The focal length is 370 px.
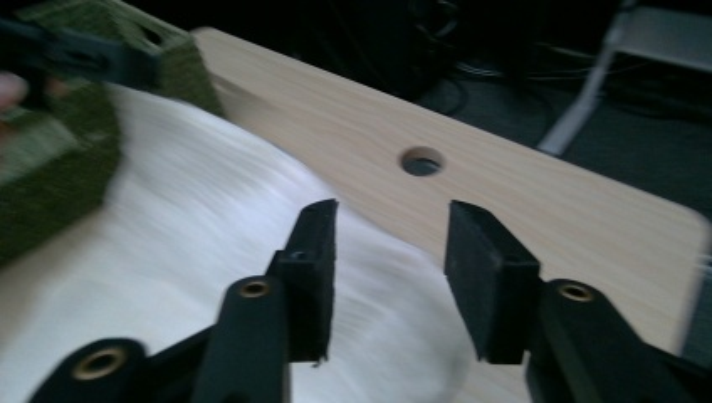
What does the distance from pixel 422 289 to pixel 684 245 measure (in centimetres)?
22.7

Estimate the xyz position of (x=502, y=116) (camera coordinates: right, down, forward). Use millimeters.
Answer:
(630, -361, 1556)

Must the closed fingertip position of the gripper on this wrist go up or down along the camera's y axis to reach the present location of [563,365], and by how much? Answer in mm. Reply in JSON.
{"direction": "down", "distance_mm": 18}

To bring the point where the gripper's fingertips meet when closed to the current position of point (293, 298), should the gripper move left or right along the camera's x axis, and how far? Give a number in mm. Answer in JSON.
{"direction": "left", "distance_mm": 21}

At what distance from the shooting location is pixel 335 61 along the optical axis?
1556 mm

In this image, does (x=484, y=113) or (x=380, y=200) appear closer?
(x=380, y=200)

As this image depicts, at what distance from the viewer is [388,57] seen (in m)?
1.484

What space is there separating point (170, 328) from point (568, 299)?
0.311 m

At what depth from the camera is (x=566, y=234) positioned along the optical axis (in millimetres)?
325

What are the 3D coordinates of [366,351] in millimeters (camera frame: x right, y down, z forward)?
(8, 112, 271)

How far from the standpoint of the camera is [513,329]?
0.071 metres

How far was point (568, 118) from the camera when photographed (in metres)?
1.464

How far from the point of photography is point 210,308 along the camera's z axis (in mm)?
304

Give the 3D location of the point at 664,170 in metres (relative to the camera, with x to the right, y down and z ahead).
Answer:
(1.095, -0.109, 1.284)

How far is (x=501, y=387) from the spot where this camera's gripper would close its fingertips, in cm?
20.2

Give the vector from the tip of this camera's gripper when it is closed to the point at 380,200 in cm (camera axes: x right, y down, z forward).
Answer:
(1.6, -0.7, 25.7)

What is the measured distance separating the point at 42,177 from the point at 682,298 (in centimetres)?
55.8

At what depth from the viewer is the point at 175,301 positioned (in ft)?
1.023

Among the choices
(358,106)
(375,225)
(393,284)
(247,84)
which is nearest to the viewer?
(393,284)

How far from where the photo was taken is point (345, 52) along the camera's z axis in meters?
1.588

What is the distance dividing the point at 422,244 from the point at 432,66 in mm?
1495

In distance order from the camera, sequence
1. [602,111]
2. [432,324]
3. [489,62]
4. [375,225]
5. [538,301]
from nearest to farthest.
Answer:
1. [538,301]
2. [432,324]
3. [375,225]
4. [602,111]
5. [489,62]

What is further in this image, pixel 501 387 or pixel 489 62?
pixel 489 62

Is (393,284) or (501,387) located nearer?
(501,387)

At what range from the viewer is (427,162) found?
0.408m

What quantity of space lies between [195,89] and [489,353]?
1.418 ft

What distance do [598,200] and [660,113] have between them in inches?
61.60
